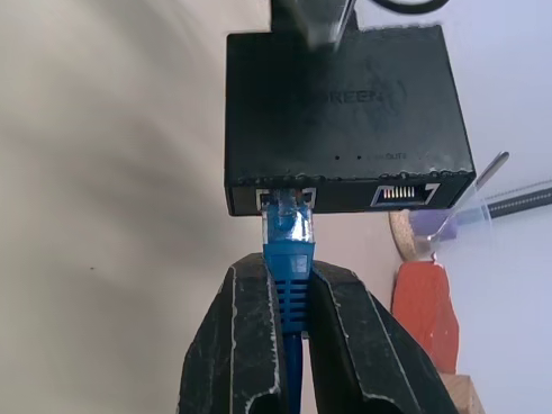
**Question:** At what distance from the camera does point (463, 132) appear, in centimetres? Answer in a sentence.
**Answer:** The depth of point (463, 132) is 11.4 centimetres.

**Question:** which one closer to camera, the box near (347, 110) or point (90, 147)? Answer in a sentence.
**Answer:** Weighing the box near (347, 110) against point (90, 147) for camera distance, the nearer is the box near (347, 110).

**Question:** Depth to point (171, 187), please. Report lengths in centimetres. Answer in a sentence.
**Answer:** Looking through the camera, point (171, 187) is about 20.9 centimetres away.

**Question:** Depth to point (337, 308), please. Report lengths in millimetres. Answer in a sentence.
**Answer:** Point (337, 308) sits 74 millimetres from the camera.

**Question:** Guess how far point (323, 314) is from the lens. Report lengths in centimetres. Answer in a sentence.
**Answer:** Looking through the camera, point (323, 314) is about 7.7 centimetres away.

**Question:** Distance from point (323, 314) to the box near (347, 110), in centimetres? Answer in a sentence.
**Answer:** Measured point to point, the box near (347, 110) and point (323, 314) are 5.8 centimetres apart.

